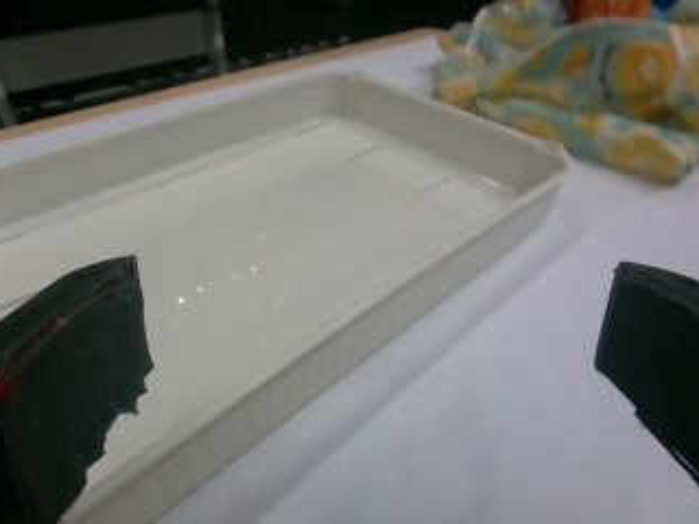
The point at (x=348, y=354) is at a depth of 190 millimetres.
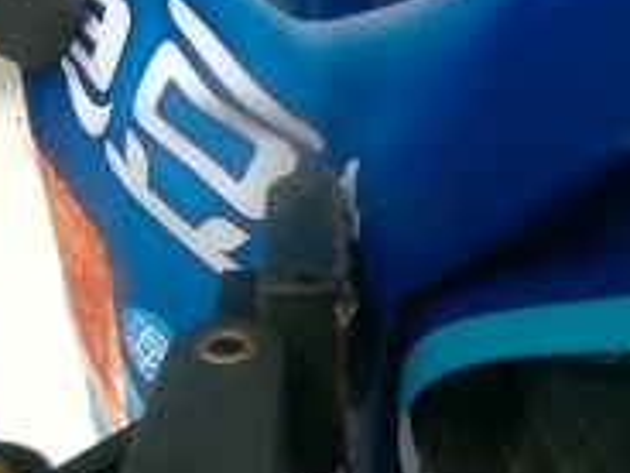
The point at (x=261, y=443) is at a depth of 60 millimetres.
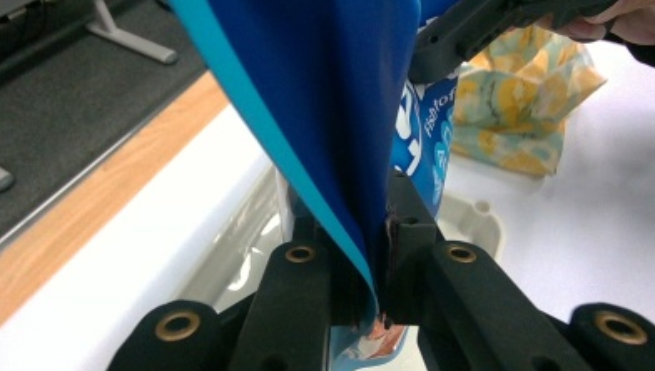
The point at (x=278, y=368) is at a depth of 51 millimetres.
